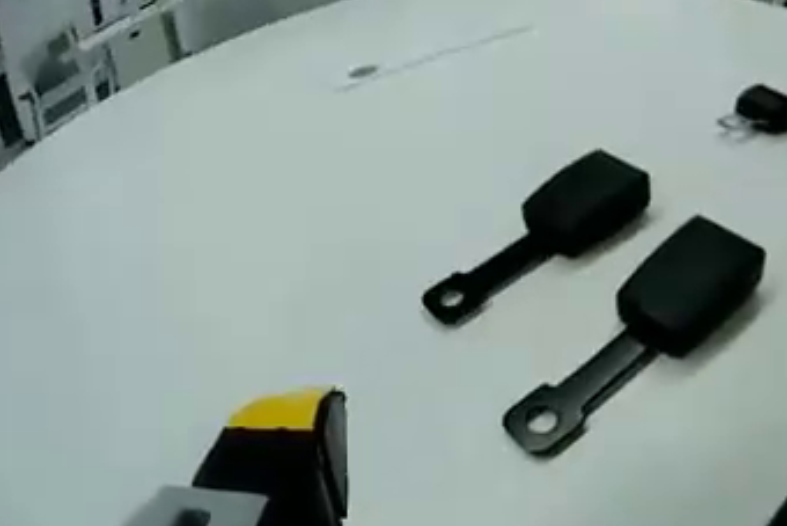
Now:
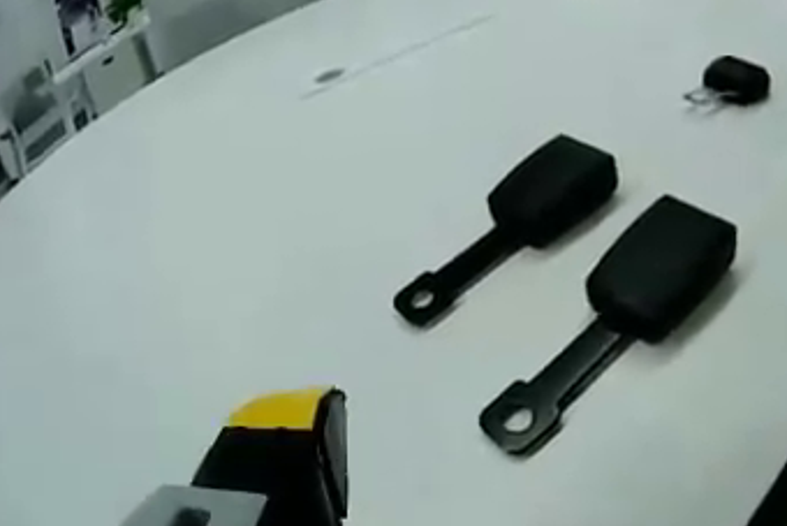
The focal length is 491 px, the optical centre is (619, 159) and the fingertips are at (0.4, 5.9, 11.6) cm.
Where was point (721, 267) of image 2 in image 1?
[747, 288]
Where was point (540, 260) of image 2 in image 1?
[571, 269]
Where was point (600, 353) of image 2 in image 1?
[626, 363]
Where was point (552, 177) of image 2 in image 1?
[586, 190]
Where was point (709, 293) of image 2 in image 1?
[734, 312]
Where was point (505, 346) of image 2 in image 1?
[532, 350]
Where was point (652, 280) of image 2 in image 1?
[680, 296]
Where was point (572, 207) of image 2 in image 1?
[605, 221]
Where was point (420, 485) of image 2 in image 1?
[437, 482]
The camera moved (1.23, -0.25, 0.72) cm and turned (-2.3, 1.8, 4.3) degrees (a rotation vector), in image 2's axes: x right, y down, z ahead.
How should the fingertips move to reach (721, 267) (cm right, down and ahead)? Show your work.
Match in image 1: (747, 288)
Lens distortion: too large to triangulate
Estimated depth: about 25.1 cm
Right of the camera: about 5.4 cm
Down from the camera: about 5.7 cm
Offset = (right, down, depth) - fingertips = (5.4, 5.7, 25.1) - (0.4, 5.9, 11.6) = (5.0, -0.2, 13.5) cm
Between the fingers? no
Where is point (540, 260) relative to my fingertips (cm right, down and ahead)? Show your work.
Match in image 1: (571, 269)
Lens distortion: small
With the camera's turn undone = (571, 269) rotated by (2.3, -1.8, -4.3) degrees = (563, 253)
Shift in x = 563 - 540 = 23 px
Pixels from centre = 563 - 619 = -56 px
Depth = (focal length * move right - pixels from centre * move ahead) / shift = (491 * 1.23 - (-56) * 0.72) / 23 = (603.93 - (-40.32)) / 23 = 644.25 / 23 = 28.0 cm
Right of the camera: about -4.6 cm
Down from the camera: about 5.9 cm
Offset = (right, down, depth) - fingertips = (-4.6, 5.9, 28.0) - (0.4, 5.9, 11.6) = (-5.0, 0.0, 16.4) cm
Between the fingers? no
